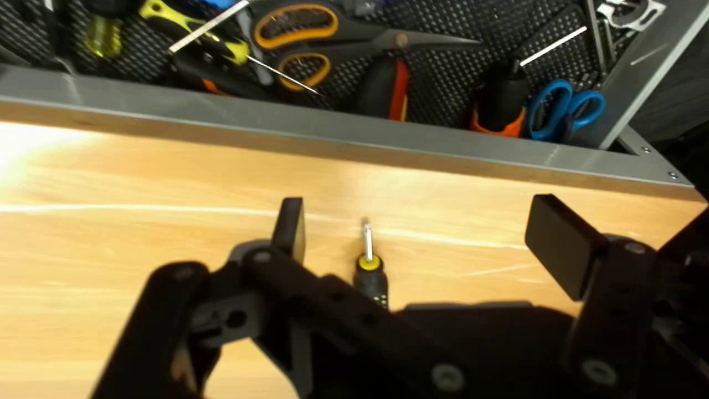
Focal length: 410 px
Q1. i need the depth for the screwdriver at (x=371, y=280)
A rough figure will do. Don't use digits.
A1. Thirty-six centimetres.

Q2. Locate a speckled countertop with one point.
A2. Not visible.

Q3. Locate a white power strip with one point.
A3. No white power strip in view.

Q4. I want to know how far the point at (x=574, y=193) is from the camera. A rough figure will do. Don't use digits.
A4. Thirty-five centimetres.

